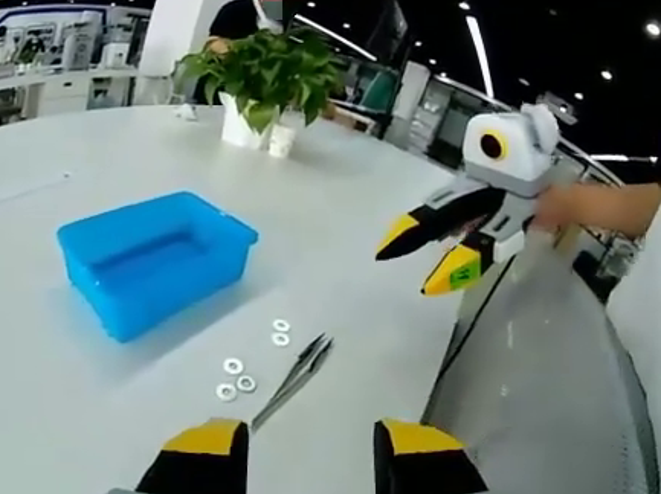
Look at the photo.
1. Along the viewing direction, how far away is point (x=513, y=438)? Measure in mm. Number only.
194
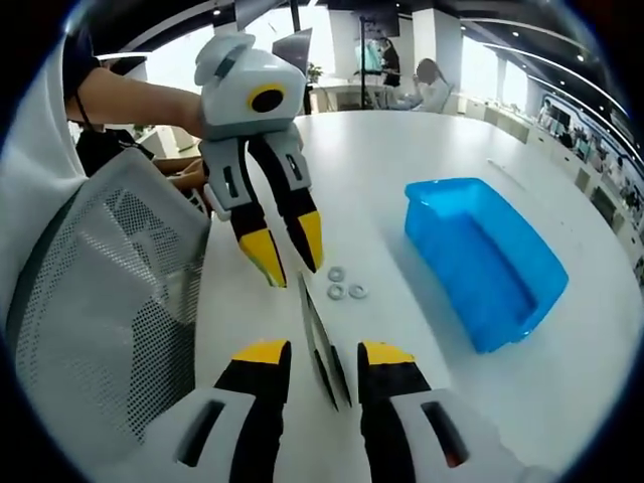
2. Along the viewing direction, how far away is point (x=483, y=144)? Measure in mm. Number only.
445
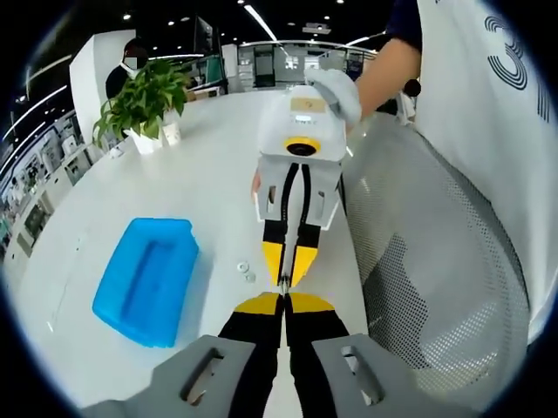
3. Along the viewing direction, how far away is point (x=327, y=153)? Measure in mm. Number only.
140
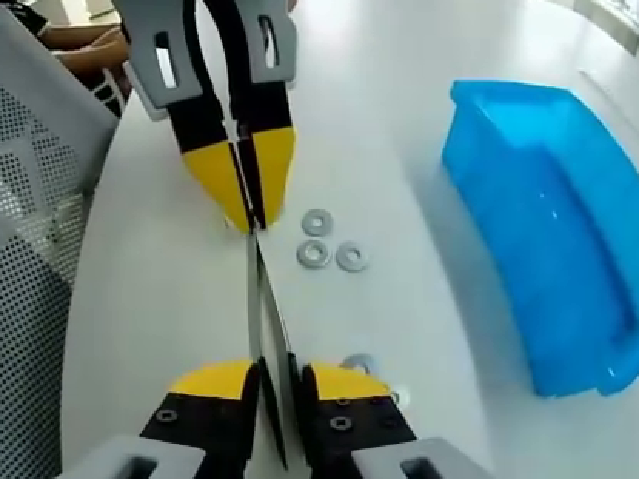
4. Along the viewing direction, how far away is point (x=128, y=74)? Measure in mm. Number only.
107
